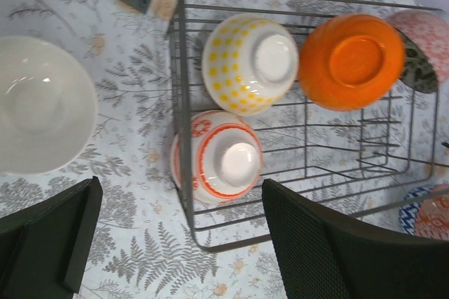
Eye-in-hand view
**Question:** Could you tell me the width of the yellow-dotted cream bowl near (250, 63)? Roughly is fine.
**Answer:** I'd say 11 cm.

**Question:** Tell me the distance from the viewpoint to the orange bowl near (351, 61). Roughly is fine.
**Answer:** Close to 30 cm.

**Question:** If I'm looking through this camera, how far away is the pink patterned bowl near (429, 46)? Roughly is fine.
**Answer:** Looks like 30 cm.

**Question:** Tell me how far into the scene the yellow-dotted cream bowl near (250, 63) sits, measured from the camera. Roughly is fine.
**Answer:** Looks like 29 cm.

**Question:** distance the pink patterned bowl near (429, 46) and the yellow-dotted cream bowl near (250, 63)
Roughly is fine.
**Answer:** I'd say 20 cm.

